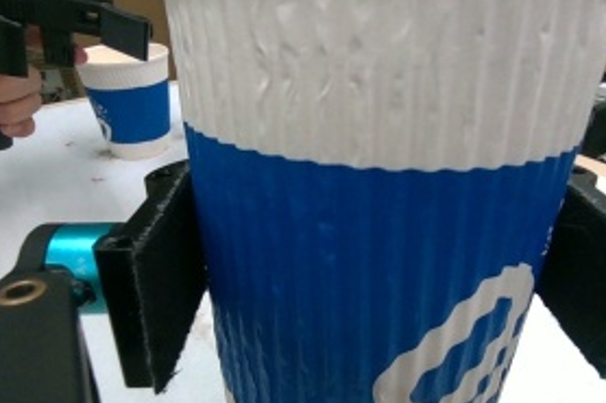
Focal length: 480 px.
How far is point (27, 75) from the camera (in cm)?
22.1
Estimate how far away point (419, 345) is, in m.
0.07
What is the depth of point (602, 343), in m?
0.08
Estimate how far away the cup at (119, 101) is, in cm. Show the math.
Actual span ≈ 6.5 cm
Opposite edges: (90, 101), (168, 101)
Span in the image = 168 - 90 = 78 px
Depth = focal length * actual span / span in the image = 480 * 6.5 / 78 = 40.0 cm
